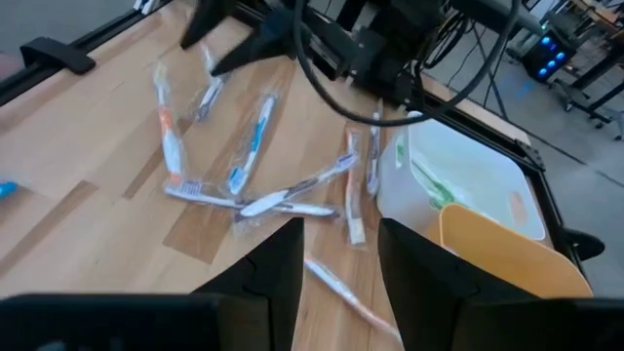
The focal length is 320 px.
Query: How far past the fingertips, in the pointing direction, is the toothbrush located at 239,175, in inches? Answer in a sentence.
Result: The axial distance from the jaws to the toothbrush located at 239,175 is 8.7 in.
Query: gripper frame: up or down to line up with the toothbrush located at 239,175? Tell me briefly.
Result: It's down in the gripper's frame.
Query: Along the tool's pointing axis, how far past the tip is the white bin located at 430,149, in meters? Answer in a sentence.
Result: The forward distance from the fingertips along the tool axis to the white bin located at 430,149 is 0.347 m.
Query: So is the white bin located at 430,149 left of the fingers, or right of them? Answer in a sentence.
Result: From the hand's current position, the white bin located at 430,149 is to the right.
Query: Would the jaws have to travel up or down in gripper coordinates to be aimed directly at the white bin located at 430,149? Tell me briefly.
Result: You'd move down.
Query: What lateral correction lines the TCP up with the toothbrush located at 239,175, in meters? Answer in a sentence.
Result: Taken left-right from the claw, the toothbrush located at 239,175 is located 0.089 m to the left.
